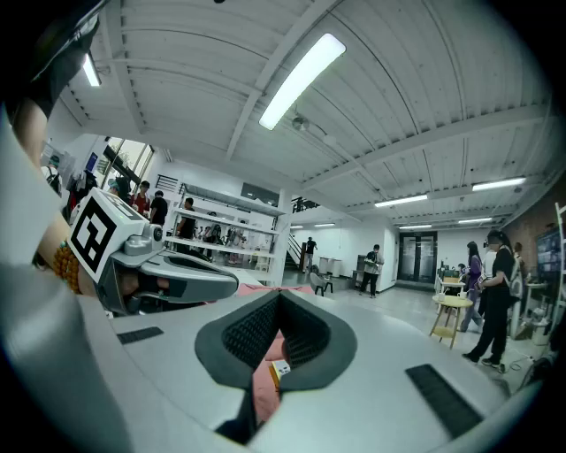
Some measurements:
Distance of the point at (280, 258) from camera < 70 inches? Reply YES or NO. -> NO
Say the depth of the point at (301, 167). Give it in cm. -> 285.3 centimeters from the camera.
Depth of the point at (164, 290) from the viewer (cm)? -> Looks like 9.7 centimeters.
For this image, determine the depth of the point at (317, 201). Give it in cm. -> Maybe 381.3 centimeters.
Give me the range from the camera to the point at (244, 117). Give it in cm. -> Depth: 150.0 centimeters.
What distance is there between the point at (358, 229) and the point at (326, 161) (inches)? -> I'd say 148.1 inches.
